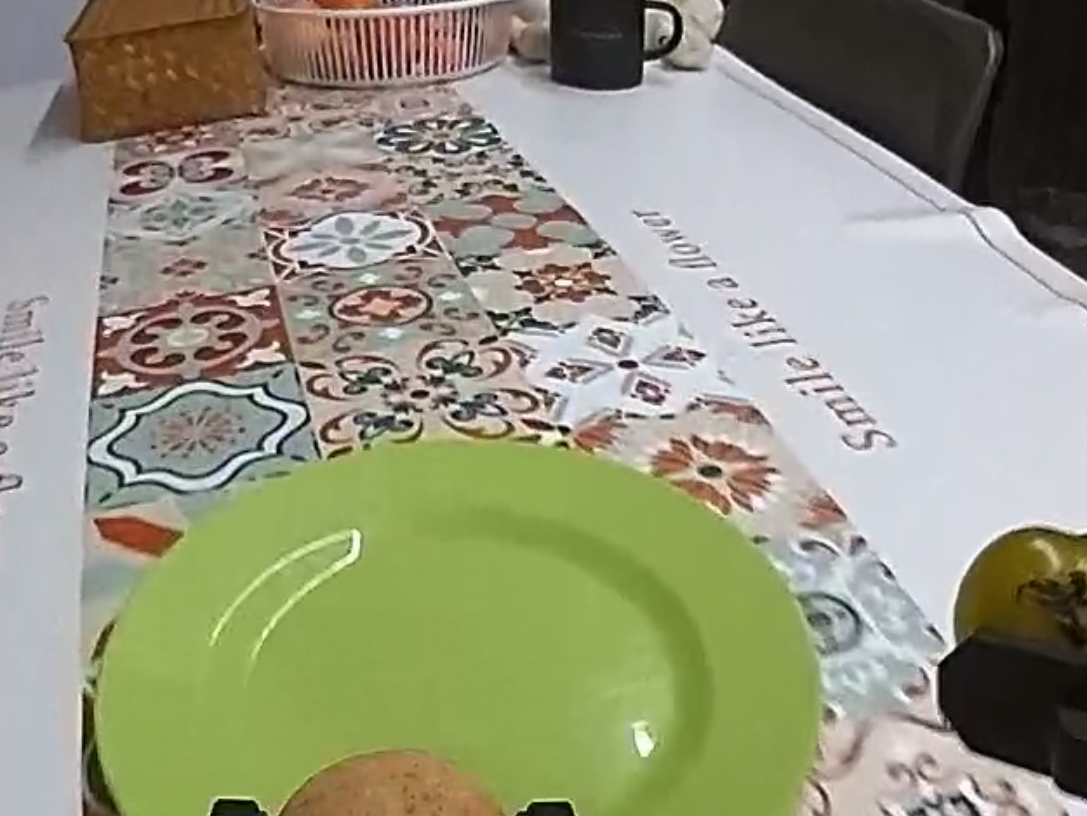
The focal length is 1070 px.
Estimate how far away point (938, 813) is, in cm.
28.0
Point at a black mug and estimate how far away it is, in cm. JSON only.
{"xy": [599, 49], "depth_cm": 82.6}
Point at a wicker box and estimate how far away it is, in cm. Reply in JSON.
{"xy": [164, 49], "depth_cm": 78.6}
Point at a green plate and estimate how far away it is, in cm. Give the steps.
Location: (541, 615)
Opposite edges: (108, 641), (819, 699)
Apparent size = sqrt((819 - 108)**2 + (699 - 641)**2) = 713 px
Real size ~ 21.8 cm
Distance from the camera = focal length * real size / apparent size = 1070 * 21.8 / 713 = 32.7 cm
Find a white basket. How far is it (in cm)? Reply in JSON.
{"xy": [435, 26], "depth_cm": 84.1}
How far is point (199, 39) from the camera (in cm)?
78.9
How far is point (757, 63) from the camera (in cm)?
90.1
